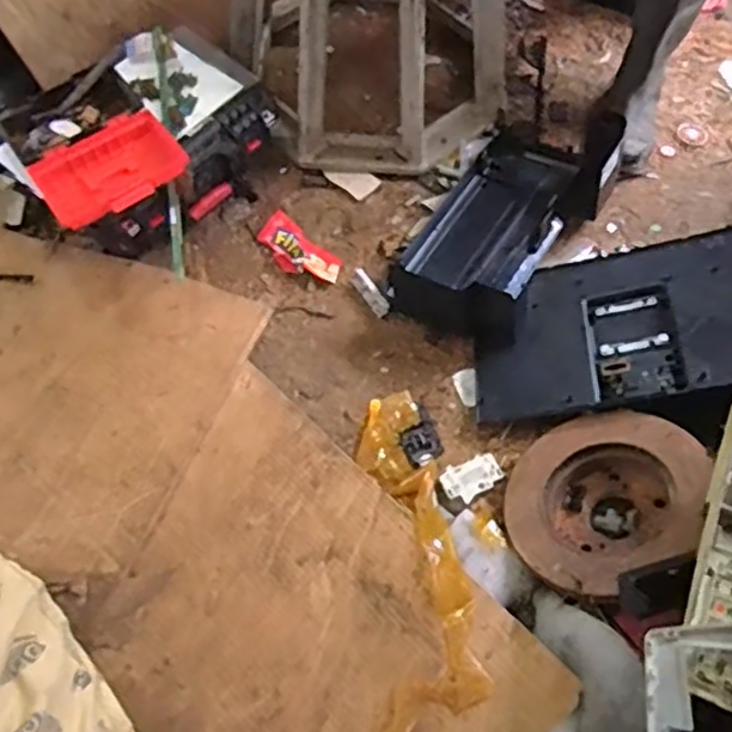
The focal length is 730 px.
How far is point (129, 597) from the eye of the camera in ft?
2.879

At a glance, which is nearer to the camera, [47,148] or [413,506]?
[413,506]

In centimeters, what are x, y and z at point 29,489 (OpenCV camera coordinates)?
(-43.4, 16.0, 93.8)

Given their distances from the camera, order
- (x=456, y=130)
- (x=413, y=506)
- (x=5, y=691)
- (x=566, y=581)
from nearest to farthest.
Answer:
(x=5, y=691) → (x=566, y=581) → (x=413, y=506) → (x=456, y=130)

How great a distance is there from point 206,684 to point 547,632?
39.5cm

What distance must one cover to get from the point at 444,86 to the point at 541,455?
787mm

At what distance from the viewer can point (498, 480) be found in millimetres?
956

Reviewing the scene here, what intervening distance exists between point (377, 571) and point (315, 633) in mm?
103

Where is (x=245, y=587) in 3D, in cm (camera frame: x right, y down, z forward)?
(-14.7, 27.2, 89.1)

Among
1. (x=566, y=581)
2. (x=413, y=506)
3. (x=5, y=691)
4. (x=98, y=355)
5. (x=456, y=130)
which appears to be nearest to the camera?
(x=5, y=691)

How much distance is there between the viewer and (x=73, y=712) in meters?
0.472

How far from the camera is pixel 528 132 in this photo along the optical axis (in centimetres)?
122.9

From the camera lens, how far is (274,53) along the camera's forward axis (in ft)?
4.498

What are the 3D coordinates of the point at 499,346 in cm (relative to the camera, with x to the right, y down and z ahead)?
(19.0, -2.8, 103.7)

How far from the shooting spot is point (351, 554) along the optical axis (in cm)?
89.7

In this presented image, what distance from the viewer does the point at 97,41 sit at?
124.0cm

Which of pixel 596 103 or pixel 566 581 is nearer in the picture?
pixel 566 581

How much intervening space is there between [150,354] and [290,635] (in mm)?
434

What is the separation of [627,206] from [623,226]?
4.2 cm

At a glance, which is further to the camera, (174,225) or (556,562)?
(174,225)

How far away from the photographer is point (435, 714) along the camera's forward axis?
2.577 feet

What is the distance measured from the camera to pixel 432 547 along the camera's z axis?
866 millimetres

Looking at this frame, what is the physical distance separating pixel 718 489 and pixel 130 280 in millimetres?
851
